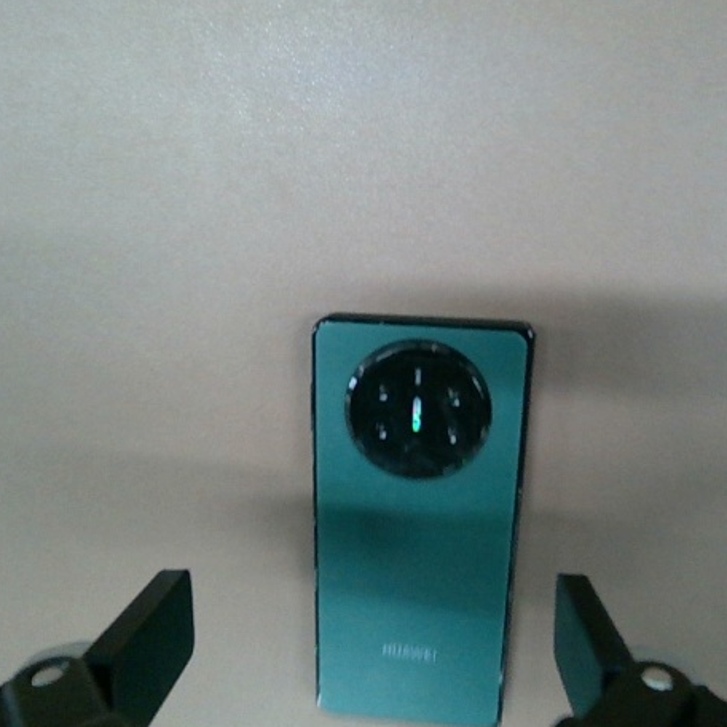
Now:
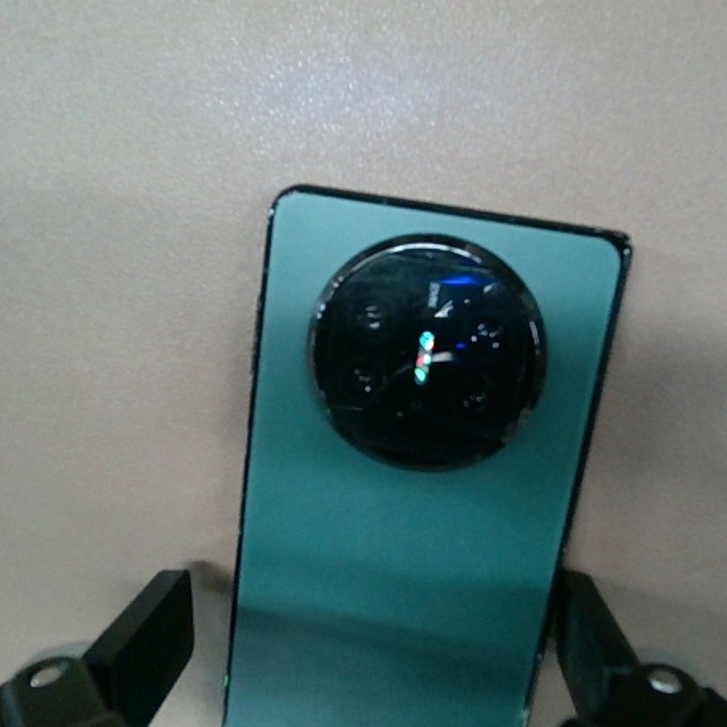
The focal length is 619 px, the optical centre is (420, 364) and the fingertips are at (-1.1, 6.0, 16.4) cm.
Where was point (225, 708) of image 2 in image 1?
[317, 639]
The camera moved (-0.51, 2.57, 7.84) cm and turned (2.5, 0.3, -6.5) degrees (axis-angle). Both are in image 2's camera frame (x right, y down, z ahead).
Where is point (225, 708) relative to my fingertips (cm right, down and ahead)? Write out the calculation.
In image 1: (317, 639)
Lens distortion: small
Corrected for the turn = (317, 639) rotated by (-2.5, -0.3, 6.5) degrees = (279, 658)
Disparity in x = 279 - 225 = 54 px
Pixels from centre = 279 - 420 = -141 px
Depth = (focal length · move right - pixels from centre · move ahead) / disparity = (619 · (-0.51) - (-141) · 7.84) / 54 = (-315.69 - (-1105.44)) / 54 = 789.75 / 54 = 14.6 cm
Right of the camera = (x - centre x) · depth / focal length = (225 - 420) · 14.6 / 619 = -4.6 cm
Down from the camera = (y - centre y) · depth / focal length = (708 - 364) · 14.6 / 619 = 8.1 cm
From the fingertips = (right, down, depth) - fingertips = (-4.6, 8.1, 14.6) - (-1.1, 6.0, 16.4) = (-3.5, 2.1, -1.8) cm
If I closed now, would that point be between the fingertips? no
